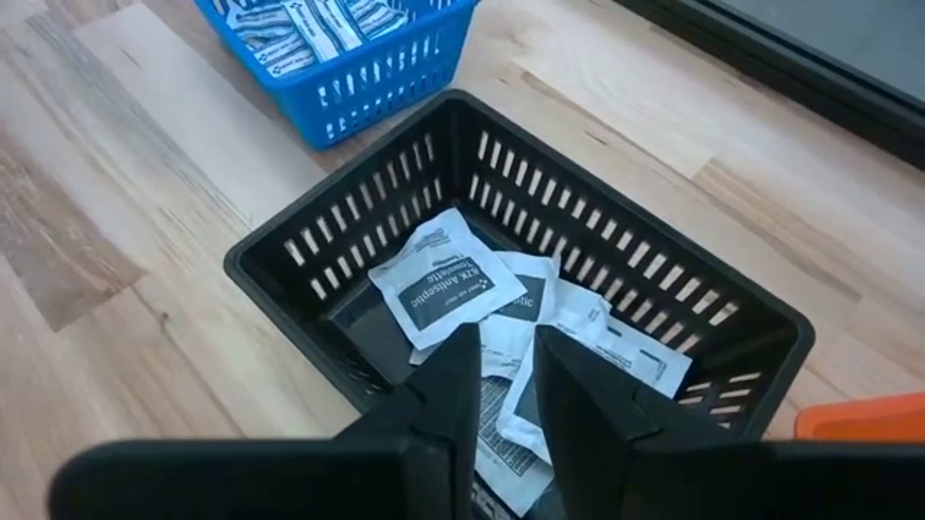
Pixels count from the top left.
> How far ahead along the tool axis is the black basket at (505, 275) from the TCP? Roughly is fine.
9 centimetres or so.
